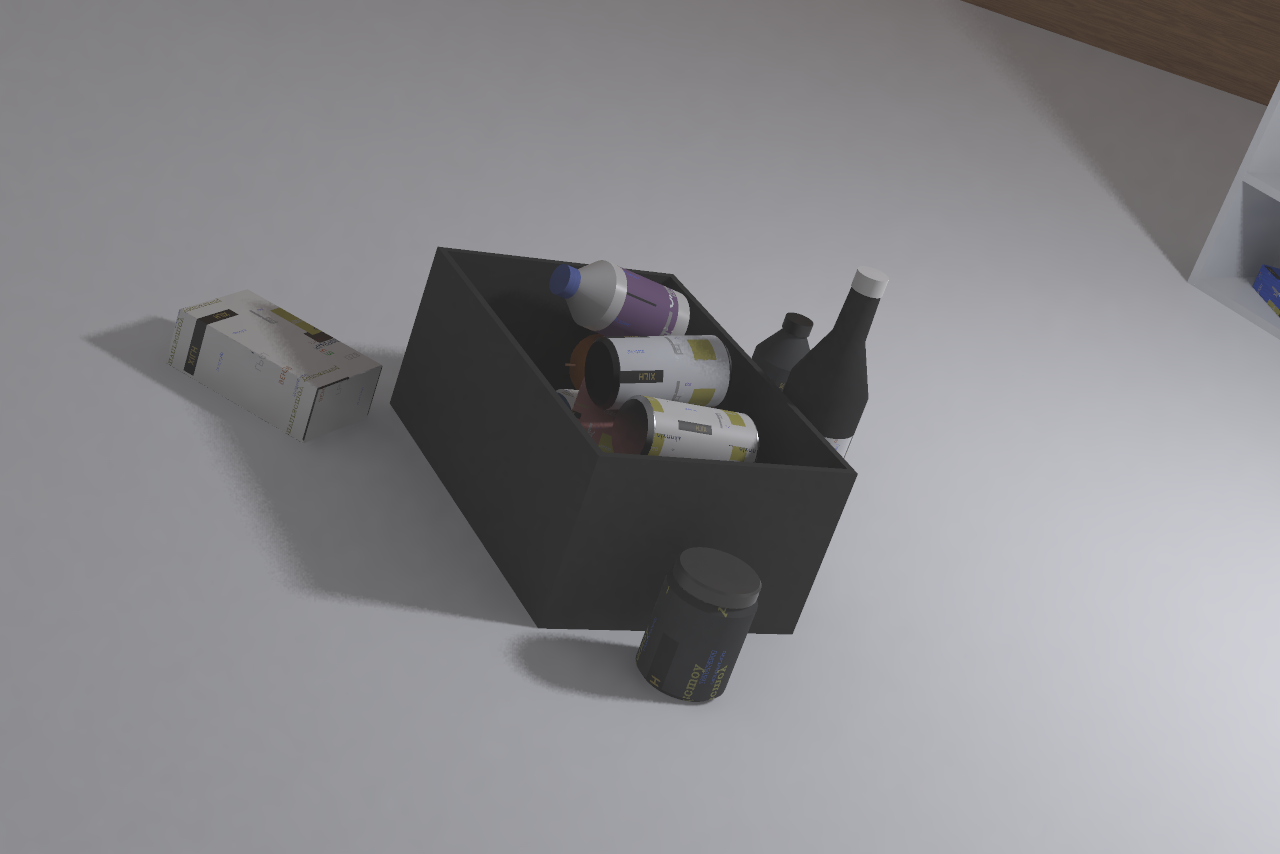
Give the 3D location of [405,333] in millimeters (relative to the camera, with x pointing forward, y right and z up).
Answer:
(2388, -242, 97)

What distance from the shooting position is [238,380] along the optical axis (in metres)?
2.121

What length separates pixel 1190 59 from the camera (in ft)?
15.384

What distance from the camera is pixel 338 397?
83.43 inches

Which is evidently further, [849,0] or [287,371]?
[849,0]

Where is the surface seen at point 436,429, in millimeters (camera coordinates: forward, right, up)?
(2139, -189, -2)

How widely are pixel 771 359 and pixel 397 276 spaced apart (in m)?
0.439

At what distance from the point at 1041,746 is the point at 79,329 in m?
0.964

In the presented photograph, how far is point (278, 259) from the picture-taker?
96.52 inches

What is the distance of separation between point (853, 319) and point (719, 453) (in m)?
0.173

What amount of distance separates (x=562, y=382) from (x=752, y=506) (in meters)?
0.383

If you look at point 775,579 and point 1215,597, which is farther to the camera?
point 1215,597

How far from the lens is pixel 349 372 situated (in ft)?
6.985

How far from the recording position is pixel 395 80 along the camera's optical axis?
10.165ft

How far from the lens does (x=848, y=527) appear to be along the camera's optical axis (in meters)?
2.313

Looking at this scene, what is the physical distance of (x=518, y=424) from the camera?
200.0 cm

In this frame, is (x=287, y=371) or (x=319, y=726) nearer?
(x=319, y=726)
